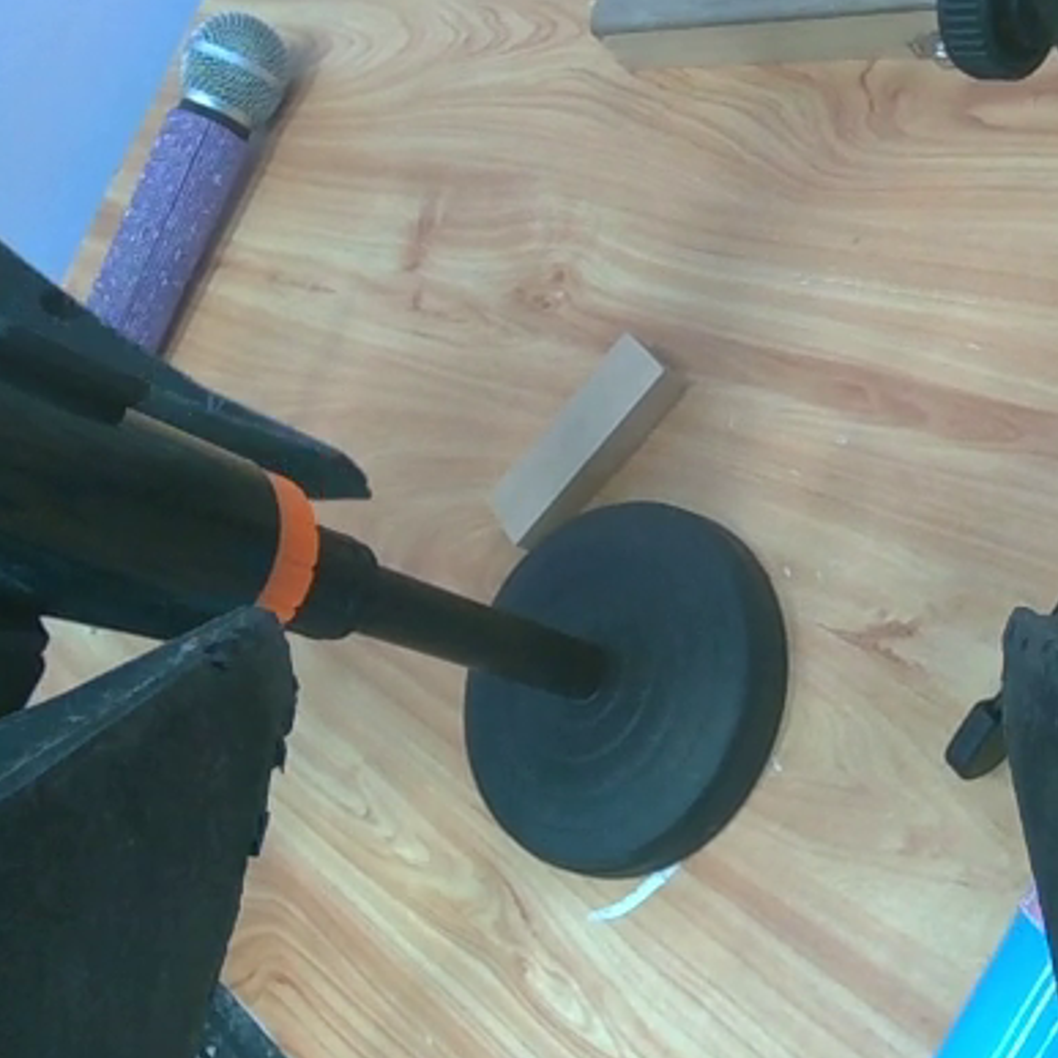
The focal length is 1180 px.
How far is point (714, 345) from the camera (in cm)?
37.6
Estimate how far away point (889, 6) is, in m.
0.349
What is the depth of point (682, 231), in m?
0.402
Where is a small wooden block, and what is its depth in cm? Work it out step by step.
Location: (580, 441)
Edges: (509, 537), (657, 358)
Apparent size = sqrt((657 - 509)**2 + (537 - 358)**2) = 232 px
True size ~ 7.6 cm
Distance from the camera = focal length * true size / apparent size = 1180 * 7.6 / 232 = 38.7 cm
